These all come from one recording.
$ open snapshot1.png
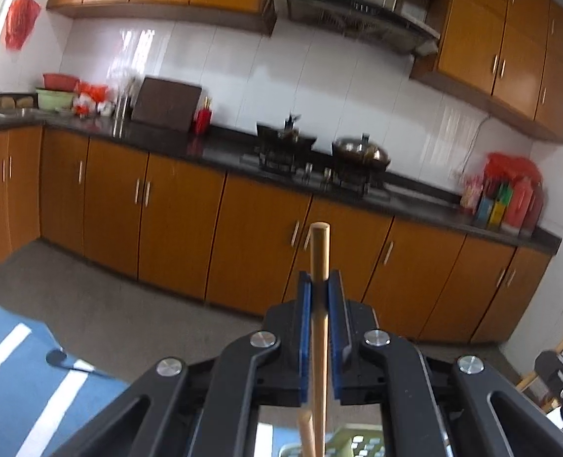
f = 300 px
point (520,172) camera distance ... 1.47 meters
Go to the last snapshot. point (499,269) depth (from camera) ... 1.35 meters
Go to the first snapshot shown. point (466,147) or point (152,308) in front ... point (152,308)
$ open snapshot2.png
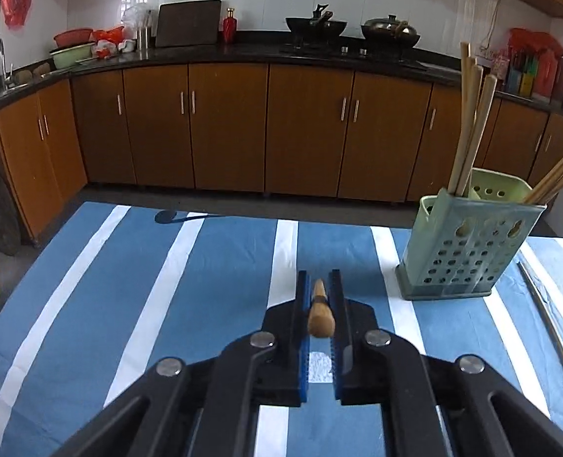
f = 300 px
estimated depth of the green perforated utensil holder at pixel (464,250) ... 0.27 meters
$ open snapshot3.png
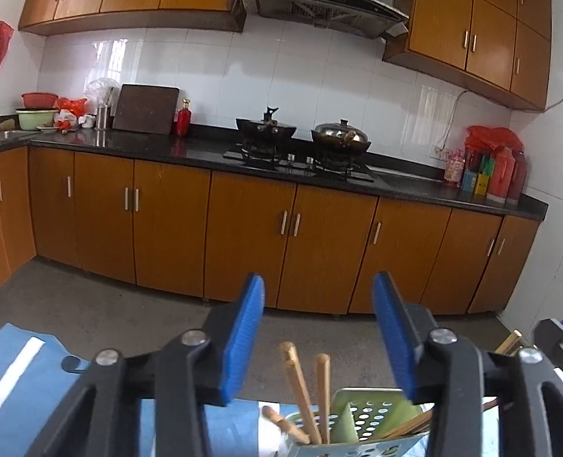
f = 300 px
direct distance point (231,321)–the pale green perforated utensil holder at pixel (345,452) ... 0.22 meters
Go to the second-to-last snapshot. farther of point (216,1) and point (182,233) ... point (216,1)
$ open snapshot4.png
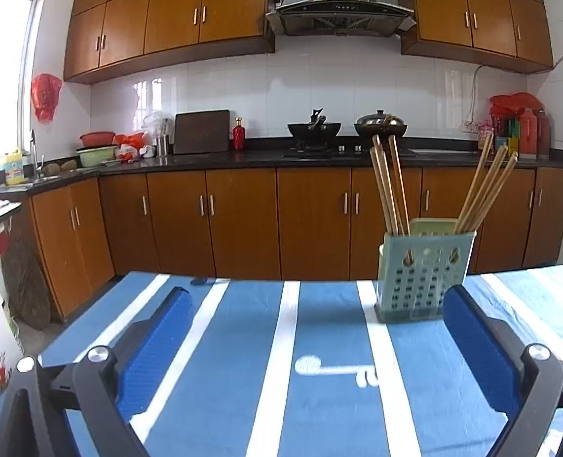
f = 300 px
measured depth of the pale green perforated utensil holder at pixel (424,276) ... 0.39 meters
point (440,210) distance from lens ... 1.49 meters
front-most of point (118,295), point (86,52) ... point (118,295)
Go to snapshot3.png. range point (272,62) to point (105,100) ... 1.12 meters
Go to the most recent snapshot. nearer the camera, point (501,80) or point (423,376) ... point (423,376)
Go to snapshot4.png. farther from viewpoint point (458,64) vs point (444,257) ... point (458,64)
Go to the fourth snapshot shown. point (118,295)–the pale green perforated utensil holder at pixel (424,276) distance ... 0.53 meters
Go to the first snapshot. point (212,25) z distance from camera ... 1.56 meters
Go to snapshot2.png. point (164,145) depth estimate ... 1.47 meters
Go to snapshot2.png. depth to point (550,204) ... 1.49 meters
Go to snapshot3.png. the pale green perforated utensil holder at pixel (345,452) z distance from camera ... 0.22 meters
